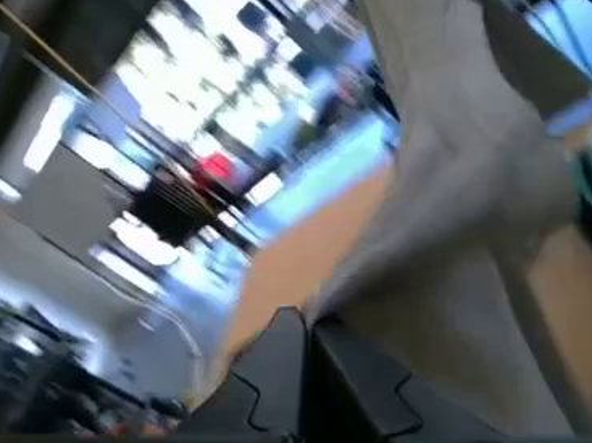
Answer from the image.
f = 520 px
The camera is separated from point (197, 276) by 12 ft.
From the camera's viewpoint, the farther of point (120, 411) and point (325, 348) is point (120, 411).
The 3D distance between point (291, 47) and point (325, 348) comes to 11 ft.
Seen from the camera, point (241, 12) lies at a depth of 11 ft.
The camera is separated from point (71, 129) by 12 ft.
